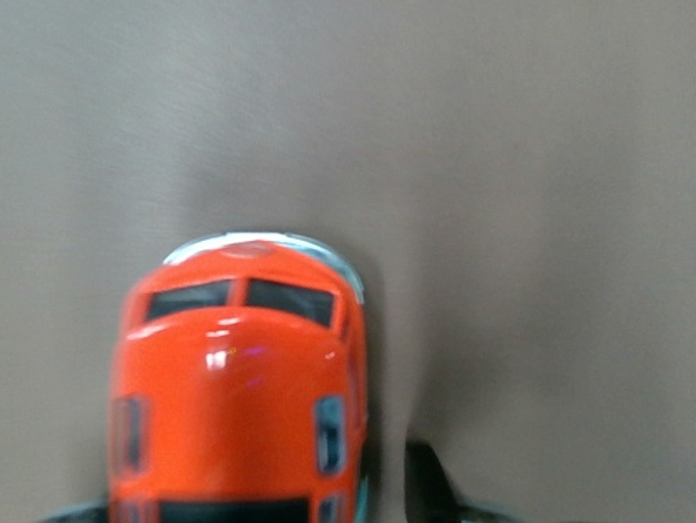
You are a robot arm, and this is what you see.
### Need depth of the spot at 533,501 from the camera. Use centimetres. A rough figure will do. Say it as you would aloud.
fifteen centimetres

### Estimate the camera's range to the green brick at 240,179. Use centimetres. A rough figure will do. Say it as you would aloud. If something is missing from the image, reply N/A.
N/A

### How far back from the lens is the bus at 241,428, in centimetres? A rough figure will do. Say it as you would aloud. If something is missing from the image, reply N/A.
nine centimetres

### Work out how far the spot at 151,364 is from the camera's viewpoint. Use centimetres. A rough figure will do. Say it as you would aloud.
nine centimetres

